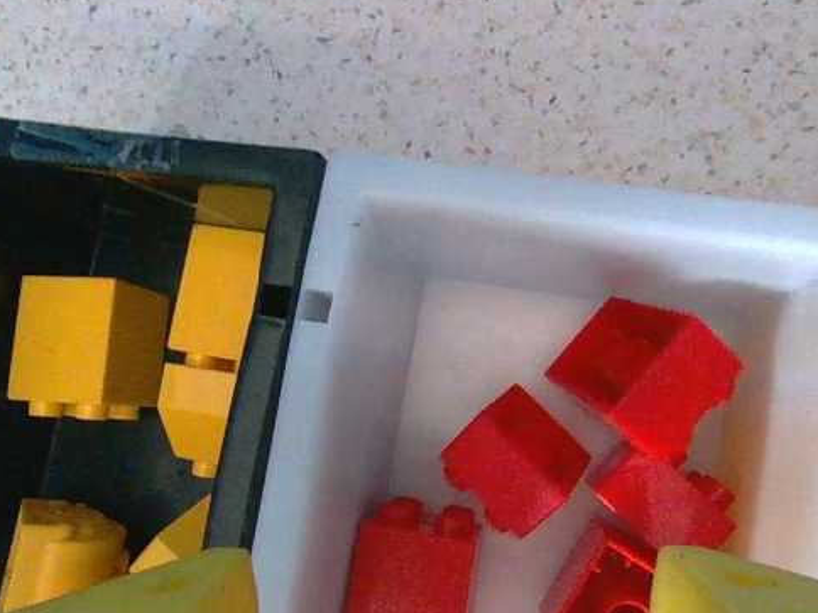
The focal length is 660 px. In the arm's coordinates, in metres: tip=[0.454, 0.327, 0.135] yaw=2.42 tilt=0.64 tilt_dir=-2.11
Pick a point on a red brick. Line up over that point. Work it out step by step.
Red brick: pixel (408, 591)
Spot straight below the gripper: (493, 522)
Error right in the image ≈ -0.023 m
Error up in the image ≈ -0.019 m
Image right, in the arm's axes = (cos(yaw), sin(yaw)) = (cos(2.42), sin(2.42)) = (-0.751, 0.661)
Image up, in the arm's axes = (-sin(yaw), cos(yaw)) = (-0.661, -0.751)
Move = error right × image right + error up × image up = -0.023 × (-0.751, 0.661) + (-0.019) × (-0.661, -0.751) = (0.030, -0.001) m
Target = tip + move = (0.454, 0.327) + (0.030, -0.001) = (0.484, 0.326) m
Distance to move = √(0.030² + (-0.001)²) = 0.030 m
Lined up already (within 0.02 m)? 0.030 ≥ 0.02, so no
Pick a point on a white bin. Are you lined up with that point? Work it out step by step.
White bin: pixel (357, 431)
Spot straight below the gripper: (493, 522)
Error right in the image ≈ -0.033 m
Error up in the image ≈ 0.023 m
Image right, in the arm's axes = (cos(yaw), sin(yaw)) = (cos(2.42), sin(2.42)) = (-0.751, 0.661)
Image up, in the arm's axes = (-sin(yaw), cos(yaw)) = (-0.661, -0.751)
Move = error right × image right + error up × image up = -0.033 × (-0.751, 0.661) + 0.023 × (-0.661, -0.751) = (0.010, -0.039) m
Target = tip + move = (0.454, 0.327) + (0.010, -0.039) = (0.464, 0.288) m
Distance to move = √(0.010² + (-0.039)²) = 0.040 m
Lined up (within 0.02 m)? 0.040 ≥ 0.02, so no
